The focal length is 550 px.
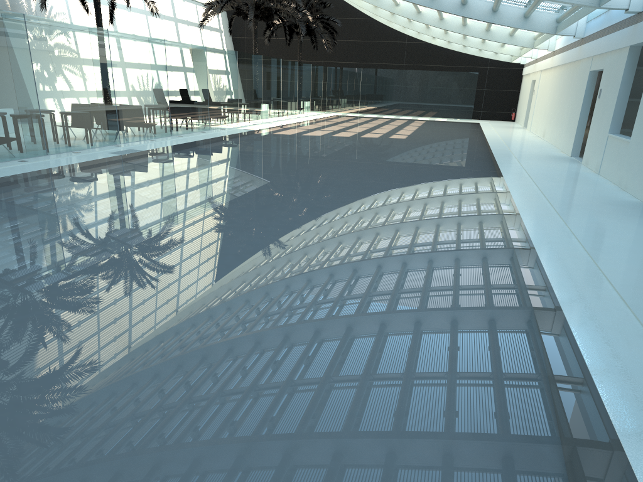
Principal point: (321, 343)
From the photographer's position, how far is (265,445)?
278 centimetres

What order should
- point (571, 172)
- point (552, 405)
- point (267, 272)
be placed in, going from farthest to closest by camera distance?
1. point (571, 172)
2. point (267, 272)
3. point (552, 405)

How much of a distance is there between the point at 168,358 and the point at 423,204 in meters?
6.21

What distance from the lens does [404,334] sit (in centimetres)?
409

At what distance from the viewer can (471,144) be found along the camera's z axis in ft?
62.8

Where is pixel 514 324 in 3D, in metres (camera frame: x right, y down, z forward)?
(1.54, -0.15, 4.37)

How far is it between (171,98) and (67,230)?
11889mm

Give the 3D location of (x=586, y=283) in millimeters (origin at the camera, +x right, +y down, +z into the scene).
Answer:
(2581, -580, 5338)

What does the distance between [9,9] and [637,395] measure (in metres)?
22.8

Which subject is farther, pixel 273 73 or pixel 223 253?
pixel 273 73

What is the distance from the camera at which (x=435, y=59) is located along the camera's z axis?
33984mm

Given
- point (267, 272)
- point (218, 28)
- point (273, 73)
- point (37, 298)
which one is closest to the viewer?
point (37, 298)

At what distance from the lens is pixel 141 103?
1505 centimetres

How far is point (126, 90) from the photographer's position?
14299 mm

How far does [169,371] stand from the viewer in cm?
343

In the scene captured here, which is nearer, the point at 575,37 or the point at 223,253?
the point at 223,253

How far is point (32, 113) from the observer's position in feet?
37.0

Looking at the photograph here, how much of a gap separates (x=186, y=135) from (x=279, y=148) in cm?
368

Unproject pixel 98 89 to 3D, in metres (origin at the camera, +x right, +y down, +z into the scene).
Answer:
(-5.37, -6.12, 13.22)

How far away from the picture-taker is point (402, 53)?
3426cm

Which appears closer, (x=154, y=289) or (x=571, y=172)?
(x=154, y=289)

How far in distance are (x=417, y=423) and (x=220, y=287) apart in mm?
2533

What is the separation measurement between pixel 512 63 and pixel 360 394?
119 ft
